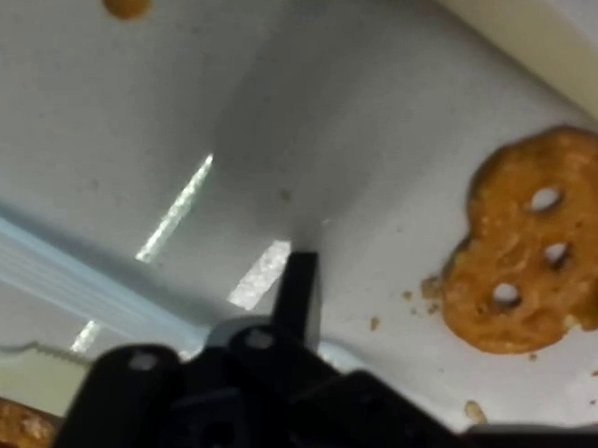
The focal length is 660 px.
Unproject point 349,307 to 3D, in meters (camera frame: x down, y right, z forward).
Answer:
(0.021, 0.013, 0.166)

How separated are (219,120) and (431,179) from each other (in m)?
0.049

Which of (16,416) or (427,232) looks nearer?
(427,232)

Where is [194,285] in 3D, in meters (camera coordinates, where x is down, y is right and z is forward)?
(0.015, -0.025, 0.166)

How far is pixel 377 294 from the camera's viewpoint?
0.164 metres

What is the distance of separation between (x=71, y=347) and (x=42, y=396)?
1.7cm

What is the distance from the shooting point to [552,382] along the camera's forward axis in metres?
0.174

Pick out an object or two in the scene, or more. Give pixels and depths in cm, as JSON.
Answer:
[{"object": "pretzel crisp", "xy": [539, 231], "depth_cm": 15.1}, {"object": "beige spoon", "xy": [574, 65], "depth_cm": 13.4}]

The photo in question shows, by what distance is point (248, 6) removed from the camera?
0.441ft

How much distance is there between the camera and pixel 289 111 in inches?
5.67

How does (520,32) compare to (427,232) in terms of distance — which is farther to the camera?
(427,232)

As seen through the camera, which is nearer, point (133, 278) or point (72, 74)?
point (72, 74)

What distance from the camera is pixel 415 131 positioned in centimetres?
14.4

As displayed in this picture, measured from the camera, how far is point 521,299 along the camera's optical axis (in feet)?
0.528

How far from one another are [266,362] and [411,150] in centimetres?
6.1

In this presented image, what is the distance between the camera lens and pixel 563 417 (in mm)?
179

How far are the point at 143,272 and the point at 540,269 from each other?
3.79 inches

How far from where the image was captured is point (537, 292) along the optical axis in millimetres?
160
